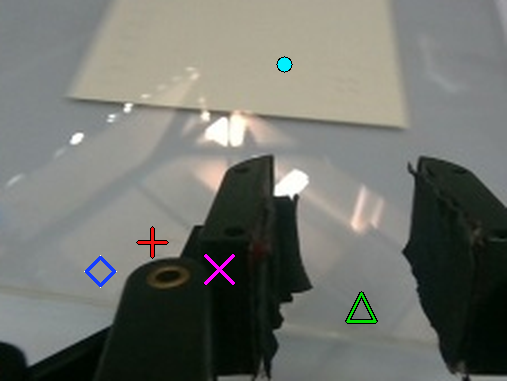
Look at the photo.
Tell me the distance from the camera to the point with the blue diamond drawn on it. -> Approximately 0.152 meters.
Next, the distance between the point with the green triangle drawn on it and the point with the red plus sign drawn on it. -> Straight line: 0.068 meters.
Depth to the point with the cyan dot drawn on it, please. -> Close to 0.215 meters.
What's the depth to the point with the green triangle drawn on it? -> Approximately 0.146 meters.
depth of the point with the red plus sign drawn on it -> Approximately 0.158 meters.
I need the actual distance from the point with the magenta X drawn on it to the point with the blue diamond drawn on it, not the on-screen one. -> Around 0.087 meters.
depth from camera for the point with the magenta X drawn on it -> The camera is 0.076 meters from the point with the magenta X drawn on it.
